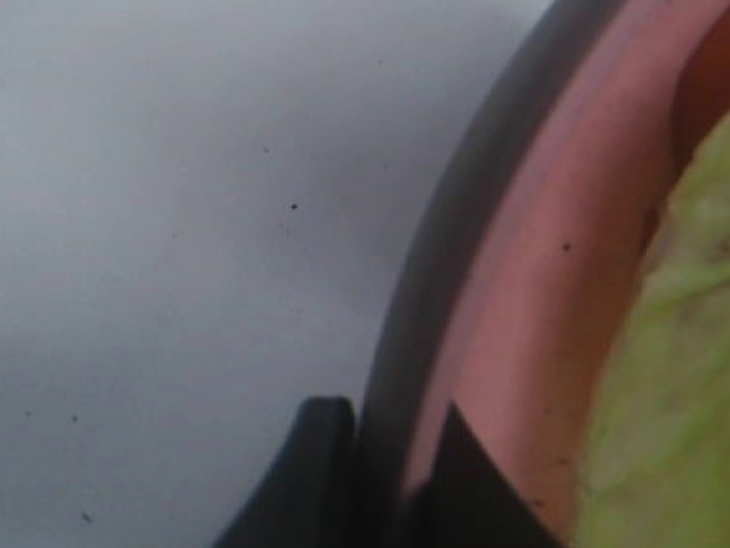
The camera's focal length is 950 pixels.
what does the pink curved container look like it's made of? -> Probably plastic
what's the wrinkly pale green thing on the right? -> It looks like a leafy vegetable, probably lettuce or cabbage.
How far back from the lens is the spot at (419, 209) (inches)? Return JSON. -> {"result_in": 11.4}
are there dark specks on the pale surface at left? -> Yes, a few small ones
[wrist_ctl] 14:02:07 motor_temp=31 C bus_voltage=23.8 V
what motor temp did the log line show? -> The motor temp was 31 C.
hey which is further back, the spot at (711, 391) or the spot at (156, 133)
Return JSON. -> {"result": "spot at (156, 133)"}
